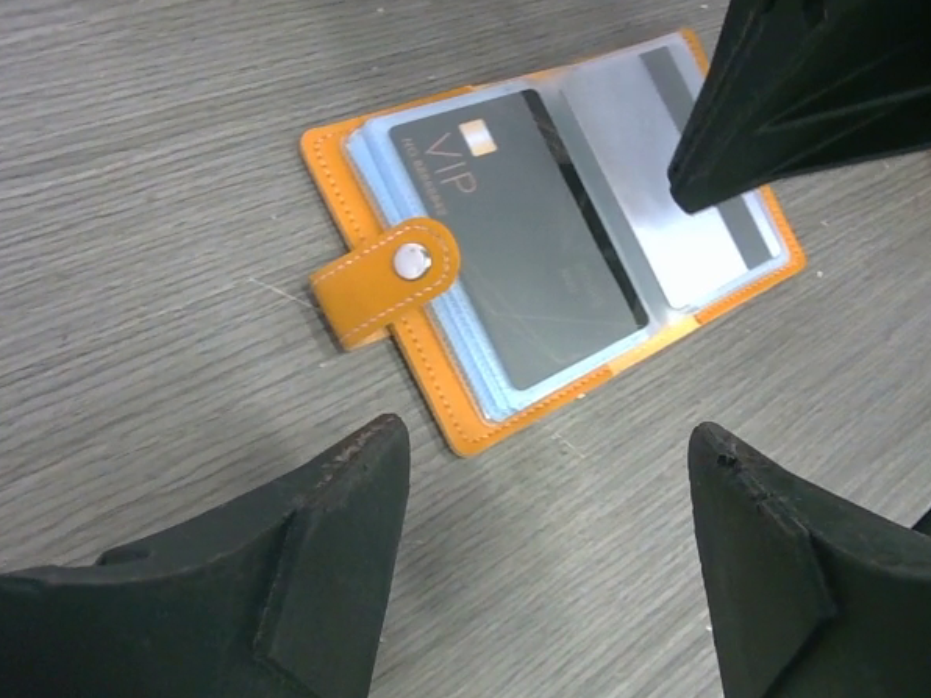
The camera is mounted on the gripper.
Q: Is the gap between the fingertips and the thin credit card at (481, 153) smaller than 5.7 inches?
1. No 2. Yes
A: 2. Yes
Q: How far do the fingertips need to slide left or right to match up with the card holder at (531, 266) (inches)?
A: Left by 0.2 inches.
Q: How far away along the pointing direction is the card holder from the gripper fingertips?
1. 4.5 inches 2. 2.7 inches
A: 2. 2.7 inches
